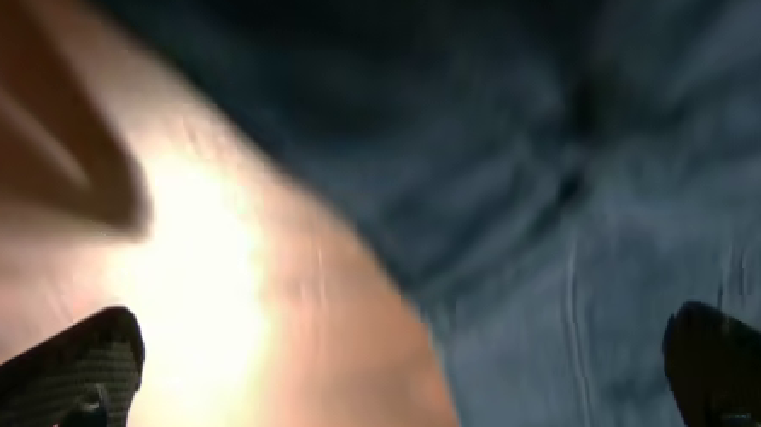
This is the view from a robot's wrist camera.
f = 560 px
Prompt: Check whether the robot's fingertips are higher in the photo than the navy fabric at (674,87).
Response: no

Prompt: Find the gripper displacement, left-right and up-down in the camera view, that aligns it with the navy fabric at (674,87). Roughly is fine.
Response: right by 72 mm, then up by 21 mm

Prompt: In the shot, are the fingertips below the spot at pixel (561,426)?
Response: no

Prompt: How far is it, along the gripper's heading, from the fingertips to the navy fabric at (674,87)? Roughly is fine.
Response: about 65 mm

